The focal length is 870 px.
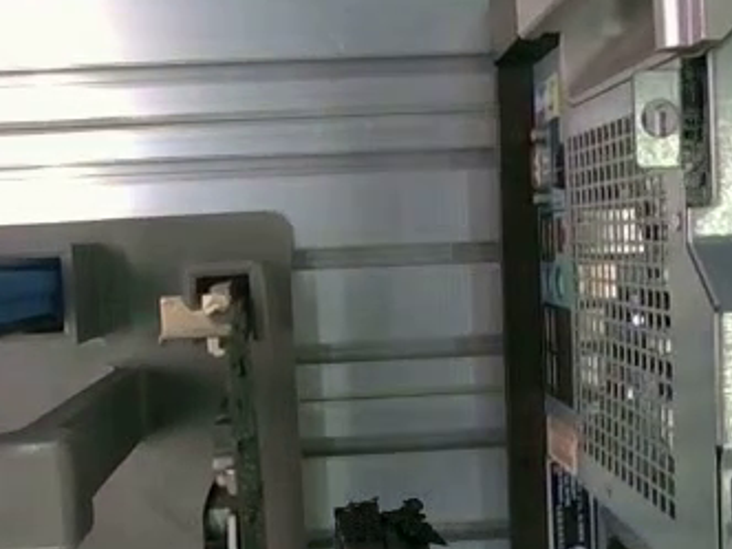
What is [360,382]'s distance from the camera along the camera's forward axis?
368mm

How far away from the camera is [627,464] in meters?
0.267

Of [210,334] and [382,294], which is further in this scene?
[382,294]

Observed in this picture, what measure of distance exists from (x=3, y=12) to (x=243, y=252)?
141 millimetres

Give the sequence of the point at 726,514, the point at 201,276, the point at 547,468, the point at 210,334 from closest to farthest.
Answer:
the point at 726,514, the point at 210,334, the point at 201,276, the point at 547,468

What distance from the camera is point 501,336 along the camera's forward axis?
0.370 meters

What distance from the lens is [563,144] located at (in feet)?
1.038

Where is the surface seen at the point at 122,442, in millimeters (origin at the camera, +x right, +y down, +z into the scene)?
(-89, 61, 313)

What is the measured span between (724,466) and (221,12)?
0.857ft

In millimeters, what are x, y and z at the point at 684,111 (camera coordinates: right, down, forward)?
(79, -40, 216)

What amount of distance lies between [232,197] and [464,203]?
97mm

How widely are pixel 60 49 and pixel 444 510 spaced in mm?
252

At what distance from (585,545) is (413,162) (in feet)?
0.569

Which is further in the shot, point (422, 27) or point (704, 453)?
point (422, 27)

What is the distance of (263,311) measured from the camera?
32.2 centimetres

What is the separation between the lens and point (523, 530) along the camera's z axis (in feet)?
1.177

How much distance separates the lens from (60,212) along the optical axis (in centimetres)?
35.8

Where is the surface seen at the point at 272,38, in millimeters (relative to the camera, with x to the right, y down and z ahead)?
(-39, -98, 360)

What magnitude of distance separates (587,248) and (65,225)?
20.7 centimetres

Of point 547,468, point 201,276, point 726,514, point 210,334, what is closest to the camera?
point 726,514

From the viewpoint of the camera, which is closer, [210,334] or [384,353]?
[210,334]

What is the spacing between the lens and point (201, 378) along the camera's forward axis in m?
0.358

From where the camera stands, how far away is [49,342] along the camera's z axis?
1.154 ft
